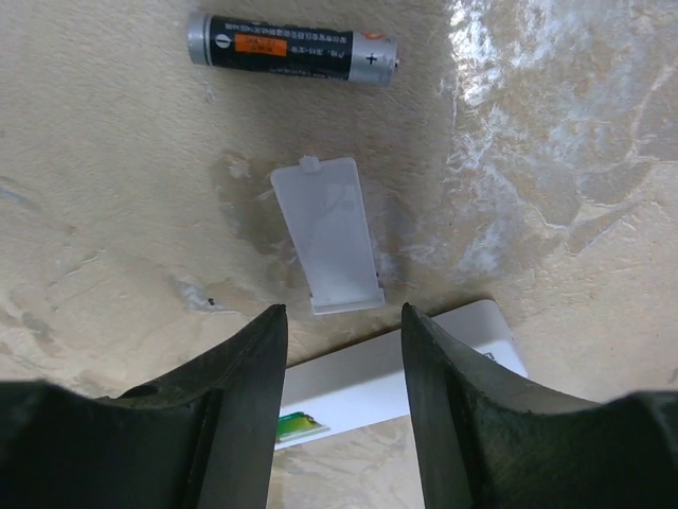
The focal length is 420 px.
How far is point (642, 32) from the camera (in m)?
0.090
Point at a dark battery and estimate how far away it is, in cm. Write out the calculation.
Location: (231, 42)
Endpoints: (188, 37), (398, 63)
Span in the image = sqrt((398 - 188)^2 + (63 - 37)^2) = 212 px
True span ≈ 4.2 cm
Depth = focal length * true span / span in the image = 420 * 4.2 / 212 = 8.3 cm
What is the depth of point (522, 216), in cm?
12.8
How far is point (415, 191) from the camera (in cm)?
12.0
